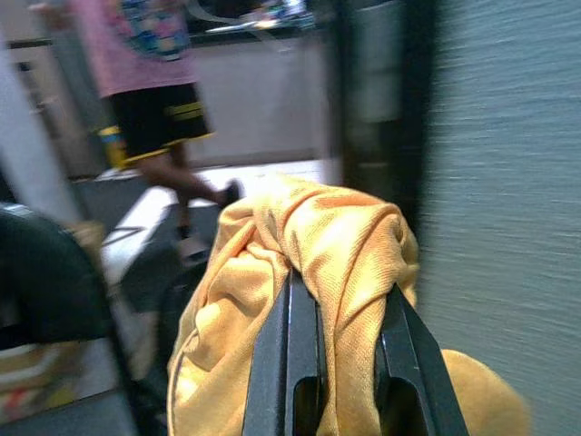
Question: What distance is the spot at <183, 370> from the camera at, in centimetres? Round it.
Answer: ~13 cm

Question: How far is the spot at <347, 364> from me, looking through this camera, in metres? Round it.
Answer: ~0.07 m

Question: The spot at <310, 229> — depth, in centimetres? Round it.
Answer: ~9 cm

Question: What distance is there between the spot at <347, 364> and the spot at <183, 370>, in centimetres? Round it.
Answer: ~8 cm

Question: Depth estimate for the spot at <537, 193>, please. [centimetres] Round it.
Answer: ~15 cm

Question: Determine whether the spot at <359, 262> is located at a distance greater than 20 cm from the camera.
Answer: no

